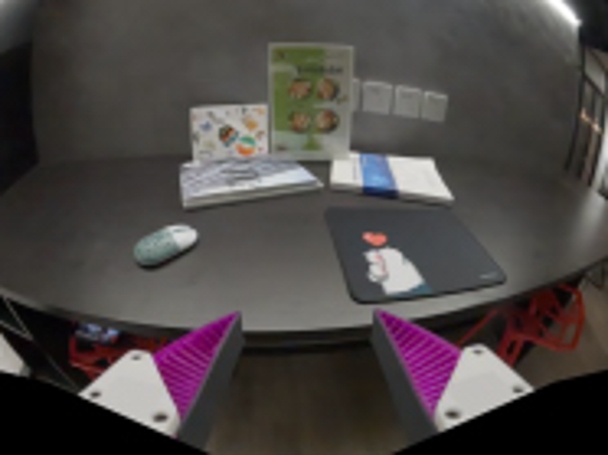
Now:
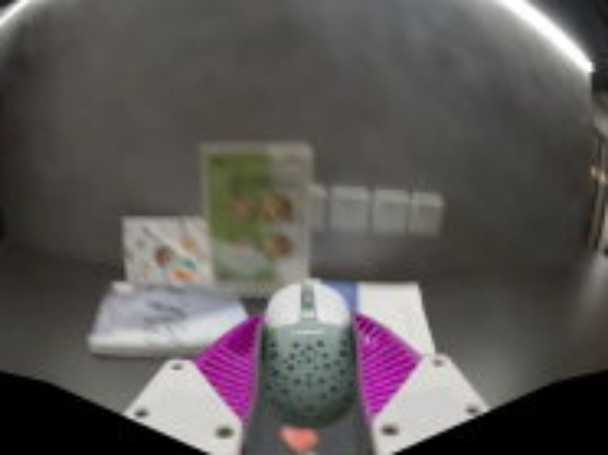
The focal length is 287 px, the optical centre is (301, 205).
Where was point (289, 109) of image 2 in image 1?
[331, 20]
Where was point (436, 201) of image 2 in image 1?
[442, 96]
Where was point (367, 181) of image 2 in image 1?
[391, 78]
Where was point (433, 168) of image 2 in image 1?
[439, 72]
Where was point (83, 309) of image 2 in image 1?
[158, 185]
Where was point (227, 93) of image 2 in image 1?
[281, 6]
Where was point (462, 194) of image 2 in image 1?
[462, 95]
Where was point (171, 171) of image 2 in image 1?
[233, 66]
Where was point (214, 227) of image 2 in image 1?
[275, 106]
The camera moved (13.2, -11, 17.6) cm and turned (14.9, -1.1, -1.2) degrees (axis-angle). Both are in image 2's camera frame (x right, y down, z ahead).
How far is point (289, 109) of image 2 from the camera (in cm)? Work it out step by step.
In image 1: (331, 20)
Lens distortion: too large to triangulate
Estimated depth: about 59.6 cm
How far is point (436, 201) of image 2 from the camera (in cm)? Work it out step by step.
In image 1: (442, 96)
Lens distortion: too large to triangulate
Estimated depth: about 66.4 cm
